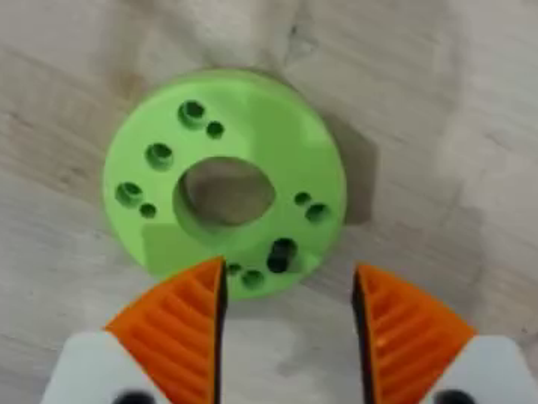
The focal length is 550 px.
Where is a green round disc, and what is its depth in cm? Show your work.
Position in the image: (225, 113)
Edges: (111, 148), (344, 214)
Size in the image = √((344 - 111)² + (214 - 148)²) = 242 px
Real size ≈ 8.5 cm
Distance = focal length · real size / size in the image = 550 · 8.5 / 242 = 19.3 cm
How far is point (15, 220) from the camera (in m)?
0.222
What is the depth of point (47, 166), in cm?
21.0
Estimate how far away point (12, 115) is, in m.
0.199
